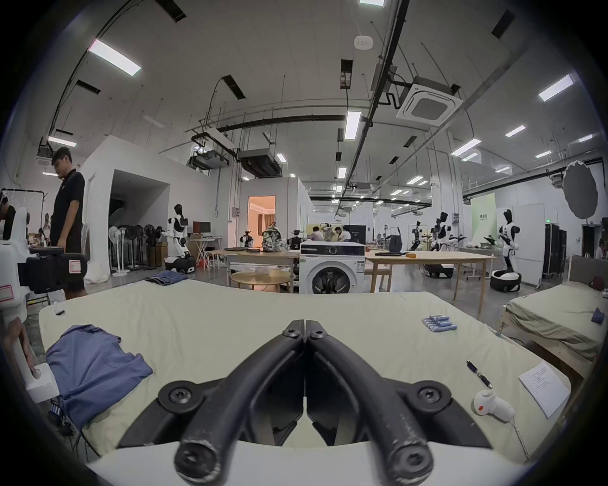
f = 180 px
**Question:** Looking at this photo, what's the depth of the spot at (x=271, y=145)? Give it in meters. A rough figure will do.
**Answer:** about 7.83 meters

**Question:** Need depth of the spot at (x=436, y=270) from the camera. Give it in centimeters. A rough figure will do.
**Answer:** about 340 centimeters

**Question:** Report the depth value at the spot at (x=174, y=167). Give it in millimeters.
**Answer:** about 4302 millimeters

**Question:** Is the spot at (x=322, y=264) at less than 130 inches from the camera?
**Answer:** yes

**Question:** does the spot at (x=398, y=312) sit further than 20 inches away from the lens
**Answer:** yes

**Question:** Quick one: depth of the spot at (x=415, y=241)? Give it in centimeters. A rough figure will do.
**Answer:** about 588 centimeters

